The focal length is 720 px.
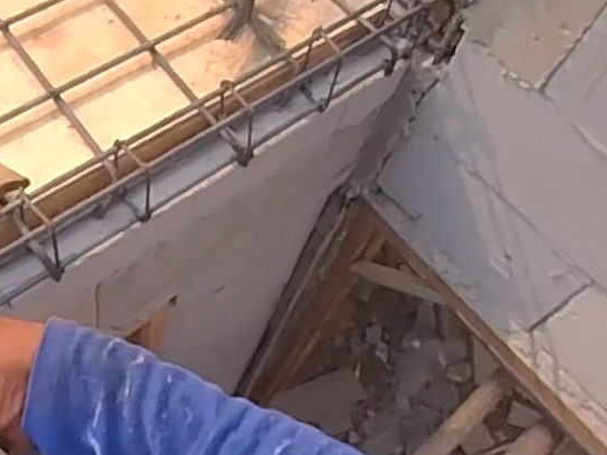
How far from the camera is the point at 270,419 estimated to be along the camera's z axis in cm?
38.2

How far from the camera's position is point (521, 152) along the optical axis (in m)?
1.147

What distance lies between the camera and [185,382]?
37.7 cm

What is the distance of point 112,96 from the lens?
955mm

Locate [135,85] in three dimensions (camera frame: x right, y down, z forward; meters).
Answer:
(-0.234, -0.198, 0.974)

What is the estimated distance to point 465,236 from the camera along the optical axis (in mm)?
1311

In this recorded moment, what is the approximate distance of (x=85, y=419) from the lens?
0.357 m

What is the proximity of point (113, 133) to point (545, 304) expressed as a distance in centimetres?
75.0

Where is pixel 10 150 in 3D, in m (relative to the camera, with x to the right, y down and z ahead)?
(-0.375, -0.098, 0.870)

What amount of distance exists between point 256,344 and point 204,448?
160.8 cm

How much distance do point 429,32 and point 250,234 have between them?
17.49 inches

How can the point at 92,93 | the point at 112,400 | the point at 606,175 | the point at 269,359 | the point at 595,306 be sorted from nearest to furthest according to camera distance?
the point at 112,400 → the point at 92,93 → the point at 606,175 → the point at 595,306 → the point at 269,359

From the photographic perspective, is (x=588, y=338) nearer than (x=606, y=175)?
No

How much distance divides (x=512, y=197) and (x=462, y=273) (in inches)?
7.54

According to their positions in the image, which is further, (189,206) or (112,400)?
(189,206)

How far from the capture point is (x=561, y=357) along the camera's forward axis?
1301 mm

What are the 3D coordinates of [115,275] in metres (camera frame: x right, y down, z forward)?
(-0.271, 0.070, 1.018)

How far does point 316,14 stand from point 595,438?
822 mm

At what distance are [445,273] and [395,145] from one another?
9.54 inches

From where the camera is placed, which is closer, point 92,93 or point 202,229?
point 92,93

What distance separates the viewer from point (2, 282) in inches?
33.19

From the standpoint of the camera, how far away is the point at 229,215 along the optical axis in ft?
3.722

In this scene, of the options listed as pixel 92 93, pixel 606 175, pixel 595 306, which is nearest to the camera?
pixel 92 93
